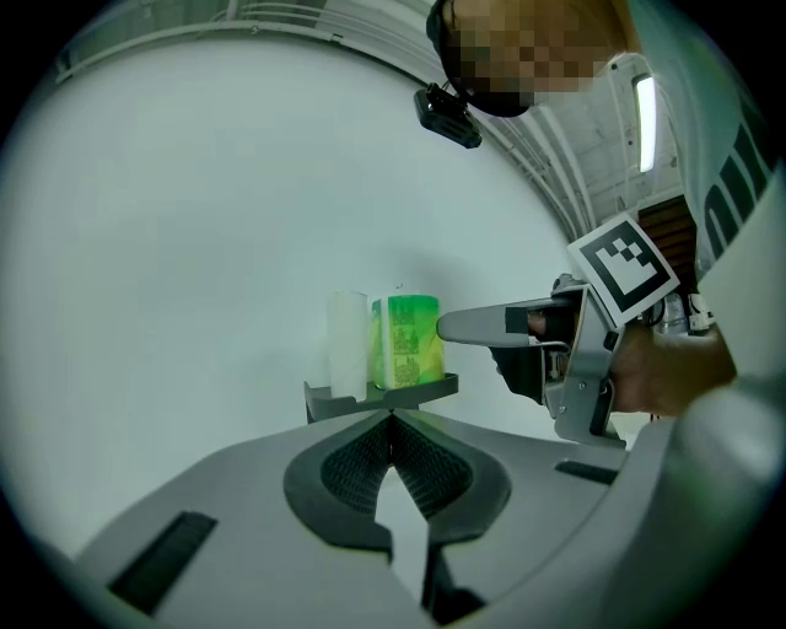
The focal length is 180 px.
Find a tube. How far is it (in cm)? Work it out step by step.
Location: (349, 344)
Opposite edges: (328, 345), (369, 345)
Apparent span = 369 - 328 = 41 px
Actual span: about 3.7 cm
Depth = focal length * actual span / apparent span = 180 * 3.7 / 41 = 16.2 cm
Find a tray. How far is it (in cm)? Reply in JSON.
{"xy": [419, 391], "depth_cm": 17.1}
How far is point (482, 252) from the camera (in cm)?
45.7
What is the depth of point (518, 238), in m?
0.64
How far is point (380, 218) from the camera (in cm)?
30.8
